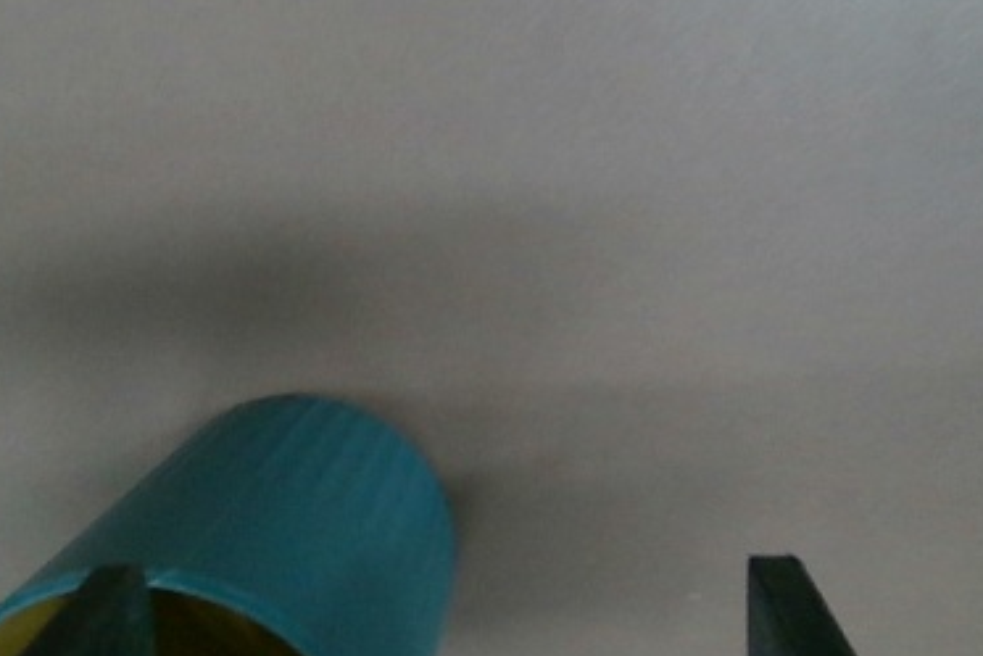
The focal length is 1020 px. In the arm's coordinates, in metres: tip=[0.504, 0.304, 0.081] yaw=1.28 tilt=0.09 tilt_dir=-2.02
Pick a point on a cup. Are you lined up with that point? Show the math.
Cup: pixel (314, 551)
Going straight down, the gripper lands at: (496, 430)
Error right in the image ≈ -0.026 m
Error up in the image ≈ -0.003 m
Image right, in the arm's axes = (cos(yaw), sin(yaw)) = (cos(1.28), sin(1.28)) = (0.287, 0.958)
Image up, in the arm's axes = (-sin(yaw), cos(yaw)) = (-0.958, 0.287)
Move = error right × image right + error up × image up = -0.026 × (0.287, 0.958) + (-0.003) × (-0.958, 0.287) = (-0.005, -0.026) m
Target = tip + move = (0.504, 0.304) + (-0.005, -0.026) = (0.499, 0.278) m
Distance to move = √((-0.005)² + (-0.026)²) = 0.026 m
Lined up (within 0.02 m)? 0.026 ≥ 0.02, so no
